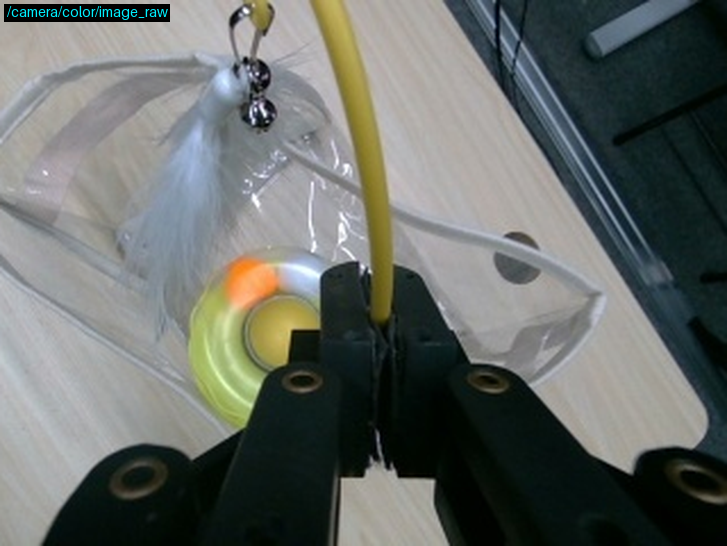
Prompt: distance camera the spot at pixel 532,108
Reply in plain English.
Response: The photo places the spot at pixel 532,108 at a depth of 1282 mm.

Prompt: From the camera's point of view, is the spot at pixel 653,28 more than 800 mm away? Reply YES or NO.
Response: YES.

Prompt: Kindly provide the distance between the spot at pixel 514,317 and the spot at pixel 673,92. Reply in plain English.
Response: As the crow flies, the spot at pixel 514,317 to the spot at pixel 673,92 is 1289 mm.

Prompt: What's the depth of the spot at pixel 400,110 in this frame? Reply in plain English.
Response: The z-distance from the camera to the spot at pixel 400,110 is 460 mm.

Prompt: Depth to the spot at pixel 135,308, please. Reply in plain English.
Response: The camera sees the spot at pixel 135,308 at a depth of 372 mm.

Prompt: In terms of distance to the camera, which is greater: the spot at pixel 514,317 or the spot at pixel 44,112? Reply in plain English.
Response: Comparing how far the spot at pixel 514,317 and the spot at pixel 44,112 are from the camera, the farther is the spot at pixel 514,317.

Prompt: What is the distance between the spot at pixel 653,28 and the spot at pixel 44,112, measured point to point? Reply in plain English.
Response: Measured point to point, the spot at pixel 653,28 and the spot at pixel 44,112 are 1529 mm apart.

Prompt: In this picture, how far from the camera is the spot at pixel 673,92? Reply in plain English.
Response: The camera is separated from the spot at pixel 673,92 by 1406 mm.

